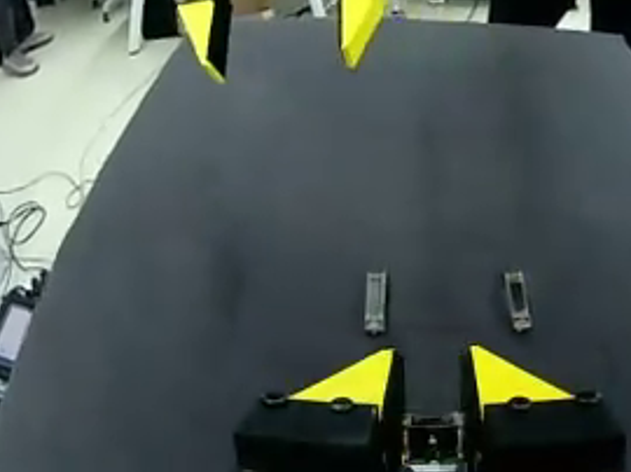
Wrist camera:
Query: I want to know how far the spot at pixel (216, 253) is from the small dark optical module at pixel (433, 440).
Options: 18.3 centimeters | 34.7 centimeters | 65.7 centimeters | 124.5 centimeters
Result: 34.7 centimeters
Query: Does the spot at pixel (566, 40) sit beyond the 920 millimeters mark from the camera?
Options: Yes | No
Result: No
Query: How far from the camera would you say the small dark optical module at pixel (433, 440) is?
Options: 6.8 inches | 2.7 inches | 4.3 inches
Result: 4.3 inches
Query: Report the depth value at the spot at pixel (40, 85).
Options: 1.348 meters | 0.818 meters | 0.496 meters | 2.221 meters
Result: 2.221 meters
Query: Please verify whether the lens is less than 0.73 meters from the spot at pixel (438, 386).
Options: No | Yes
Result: Yes
